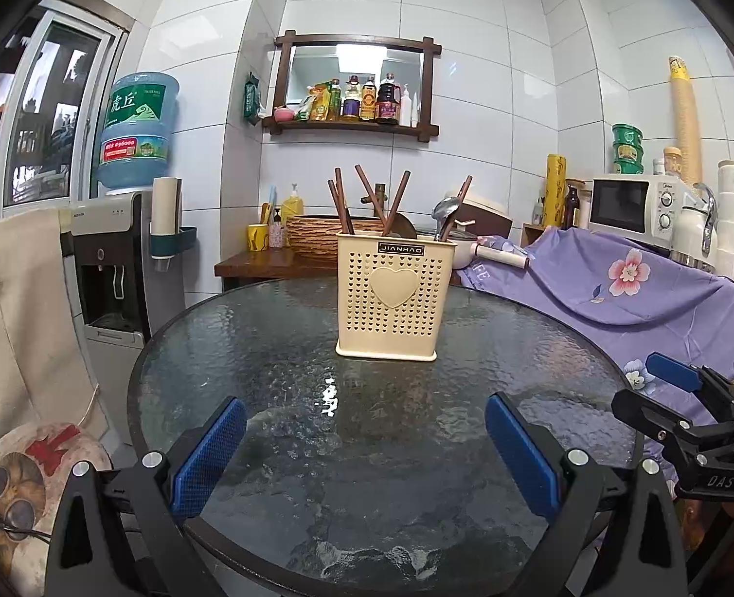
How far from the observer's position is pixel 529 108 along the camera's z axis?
1.15 m

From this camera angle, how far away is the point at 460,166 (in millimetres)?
1255

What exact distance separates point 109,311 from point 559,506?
44.20 inches

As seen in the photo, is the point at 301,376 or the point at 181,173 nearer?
the point at 301,376

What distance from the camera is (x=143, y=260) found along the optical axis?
2.230ft

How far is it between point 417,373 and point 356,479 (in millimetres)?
179

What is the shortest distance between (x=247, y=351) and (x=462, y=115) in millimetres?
1380

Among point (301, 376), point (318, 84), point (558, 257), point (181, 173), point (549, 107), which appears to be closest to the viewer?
point (301, 376)

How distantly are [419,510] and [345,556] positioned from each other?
6.4 centimetres

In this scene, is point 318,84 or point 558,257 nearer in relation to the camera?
point 558,257

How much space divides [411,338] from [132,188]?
3.009ft

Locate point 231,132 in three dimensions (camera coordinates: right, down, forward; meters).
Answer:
(-0.472, -0.586, 0.854)

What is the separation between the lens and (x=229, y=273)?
2.914 feet

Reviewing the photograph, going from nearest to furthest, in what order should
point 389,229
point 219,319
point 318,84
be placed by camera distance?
point 389,229, point 219,319, point 318,84

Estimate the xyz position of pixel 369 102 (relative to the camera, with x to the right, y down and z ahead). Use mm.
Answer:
(10, -838, 1076)

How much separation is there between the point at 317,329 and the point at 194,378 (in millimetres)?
211

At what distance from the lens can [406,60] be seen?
1.09 metres

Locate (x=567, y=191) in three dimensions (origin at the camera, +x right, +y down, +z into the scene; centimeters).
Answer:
(93.3, -51.0, 109.7)

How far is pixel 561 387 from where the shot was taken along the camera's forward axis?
323mm

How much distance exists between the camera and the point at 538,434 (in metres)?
0.07

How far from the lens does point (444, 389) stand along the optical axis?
0.32 metres

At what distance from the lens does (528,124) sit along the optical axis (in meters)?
1.18

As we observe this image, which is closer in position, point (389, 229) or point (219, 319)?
point (389, 229)
